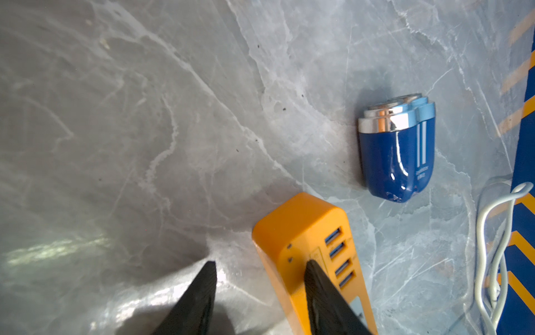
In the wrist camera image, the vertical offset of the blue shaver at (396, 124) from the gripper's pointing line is 5.5 cm up.
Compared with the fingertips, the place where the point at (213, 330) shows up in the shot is lower.
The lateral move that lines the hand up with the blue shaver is 8.6 cm to the right.
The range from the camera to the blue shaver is 12.0 cm.
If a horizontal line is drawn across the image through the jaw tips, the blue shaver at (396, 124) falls above it.
